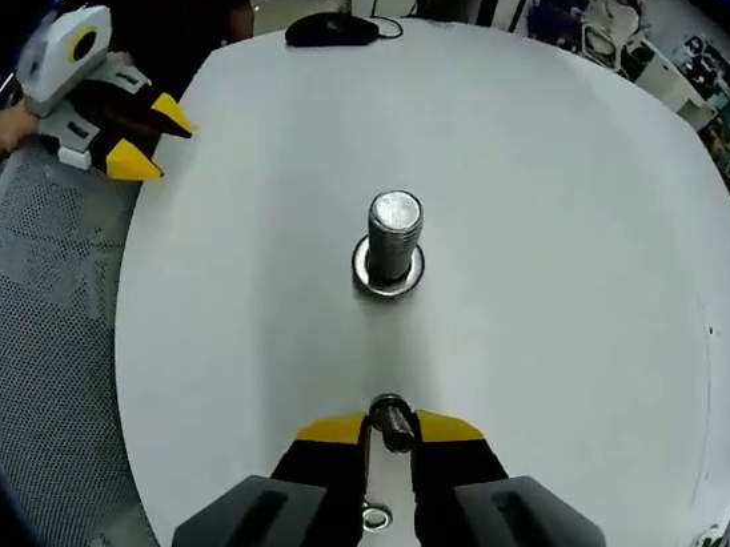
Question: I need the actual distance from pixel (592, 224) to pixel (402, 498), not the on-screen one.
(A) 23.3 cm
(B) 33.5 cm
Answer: A

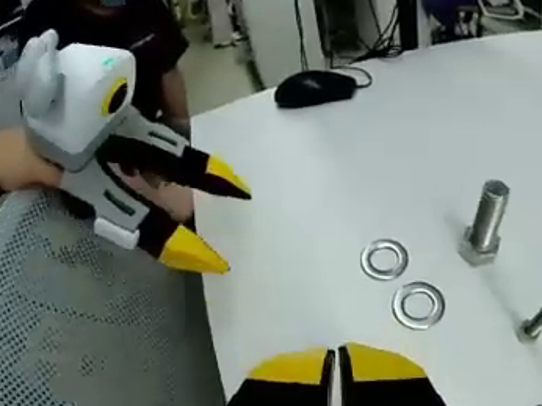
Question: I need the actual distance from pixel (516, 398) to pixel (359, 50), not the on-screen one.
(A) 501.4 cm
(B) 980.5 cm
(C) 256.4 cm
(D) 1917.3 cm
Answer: C

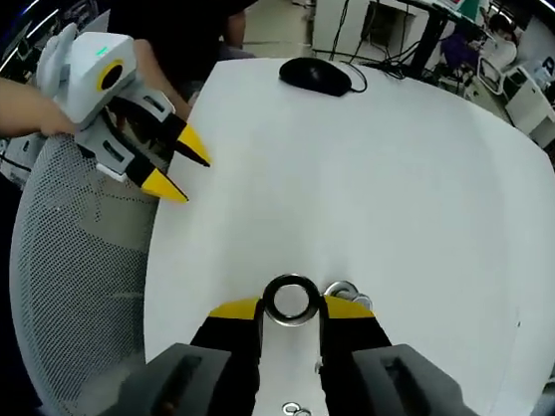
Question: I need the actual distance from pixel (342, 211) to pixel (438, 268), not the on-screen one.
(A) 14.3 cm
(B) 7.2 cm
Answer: A

